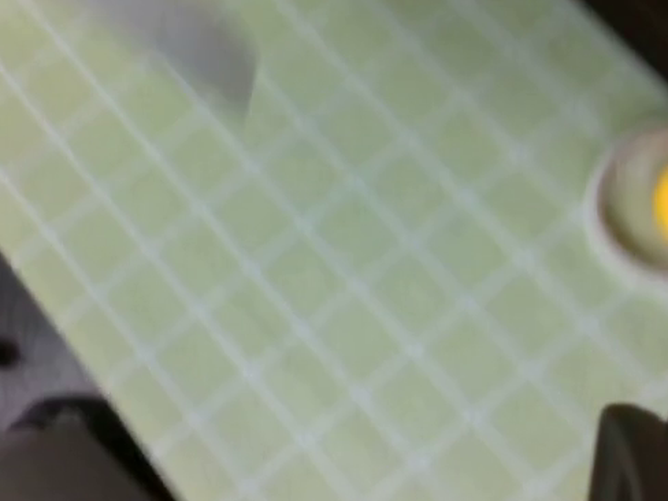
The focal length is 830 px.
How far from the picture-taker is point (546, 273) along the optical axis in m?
0.453

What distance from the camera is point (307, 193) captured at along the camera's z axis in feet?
1.558

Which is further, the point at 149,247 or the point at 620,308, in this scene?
the point at 149,247

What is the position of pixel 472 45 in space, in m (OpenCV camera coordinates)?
(0.080, -0.118, 0.478)

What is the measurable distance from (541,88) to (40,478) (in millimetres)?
724

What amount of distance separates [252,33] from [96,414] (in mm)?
867

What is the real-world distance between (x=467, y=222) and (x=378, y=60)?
109mm

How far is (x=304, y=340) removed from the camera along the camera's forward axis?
0.462 m

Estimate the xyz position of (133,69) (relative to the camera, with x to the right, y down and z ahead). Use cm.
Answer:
(-12.1, -10.9, 50.0)

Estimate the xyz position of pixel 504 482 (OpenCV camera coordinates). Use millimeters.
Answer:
(89, 121, 439)

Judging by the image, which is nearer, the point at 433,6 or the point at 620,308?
the point at 620,308

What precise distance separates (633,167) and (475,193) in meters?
0.085

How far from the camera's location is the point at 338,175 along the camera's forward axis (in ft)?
1.558

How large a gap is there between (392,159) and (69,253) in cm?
19.6

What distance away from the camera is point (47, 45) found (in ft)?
1.669

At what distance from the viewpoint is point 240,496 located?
0.453 m

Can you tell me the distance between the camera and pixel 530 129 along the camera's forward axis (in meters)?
0.467

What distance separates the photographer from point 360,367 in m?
0.456

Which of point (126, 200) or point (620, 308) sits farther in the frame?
point (126, 200)

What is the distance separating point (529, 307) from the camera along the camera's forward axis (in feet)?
1.481

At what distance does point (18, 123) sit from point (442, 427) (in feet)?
1.010
